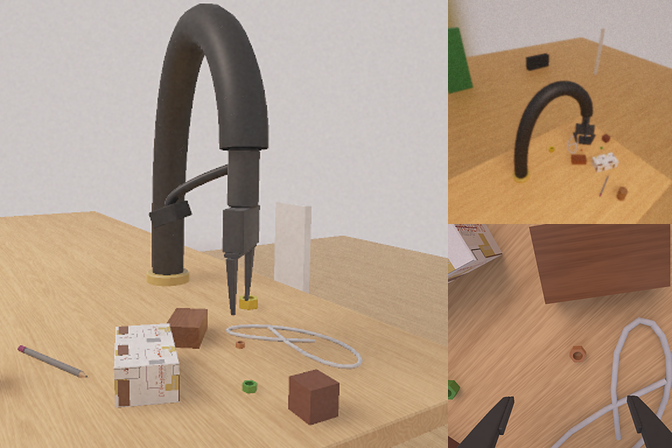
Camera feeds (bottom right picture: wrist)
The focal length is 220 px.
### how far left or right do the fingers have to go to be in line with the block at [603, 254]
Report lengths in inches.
Right: 0.8 in.

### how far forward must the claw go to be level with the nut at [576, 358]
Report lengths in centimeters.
5.6 cm.

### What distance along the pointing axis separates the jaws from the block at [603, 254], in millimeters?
28 mm.

